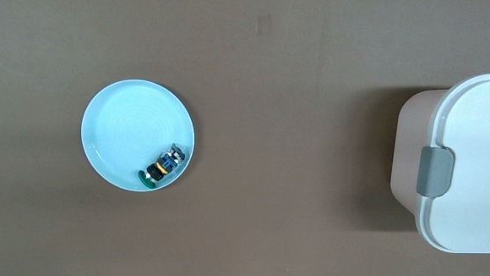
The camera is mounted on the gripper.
How far does the light blue plate lie from the point of view of this shot? Reply in plain English.
=> Maybe 55.0 cm.
How wide does the light blue plate measure? Reply in plain English.
=> Approximately 18.8 cm.
Does the green cap or the white box sit farther from the camera? Reply in plain English.
=> It would be the green cap.
